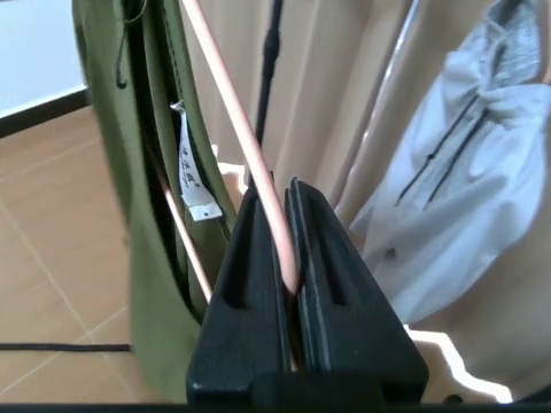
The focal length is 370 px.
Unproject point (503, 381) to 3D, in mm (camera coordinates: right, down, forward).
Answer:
(682, 525, 1144)

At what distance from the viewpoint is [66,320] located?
1.09 metres

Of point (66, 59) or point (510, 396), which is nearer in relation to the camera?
point (510, 396)

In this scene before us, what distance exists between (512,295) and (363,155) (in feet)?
1.69

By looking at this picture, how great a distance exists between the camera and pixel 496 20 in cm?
50.0

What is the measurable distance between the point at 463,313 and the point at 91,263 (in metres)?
1.17

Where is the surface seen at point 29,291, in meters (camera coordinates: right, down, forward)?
(-0.782, 0.272, 1.128)

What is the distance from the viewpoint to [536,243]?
0.86 metres

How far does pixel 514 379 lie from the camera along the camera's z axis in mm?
1106

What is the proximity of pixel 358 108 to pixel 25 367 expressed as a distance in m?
1.14

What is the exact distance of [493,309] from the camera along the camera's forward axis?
102.6cm

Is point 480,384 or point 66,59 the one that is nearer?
point 480,384

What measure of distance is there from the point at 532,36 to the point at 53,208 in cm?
145.1

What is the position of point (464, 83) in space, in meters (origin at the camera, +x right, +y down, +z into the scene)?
(0.253, -0.165, 0.511)

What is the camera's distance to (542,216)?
0.81 m

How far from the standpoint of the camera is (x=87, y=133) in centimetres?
159.2

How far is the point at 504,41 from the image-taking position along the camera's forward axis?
18.93 inches

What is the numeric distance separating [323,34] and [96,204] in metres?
1.01

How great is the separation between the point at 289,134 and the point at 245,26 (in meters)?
0.33

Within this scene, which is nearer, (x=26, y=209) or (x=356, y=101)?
(x=356, y=101)

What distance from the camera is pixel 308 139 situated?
3.616 ft
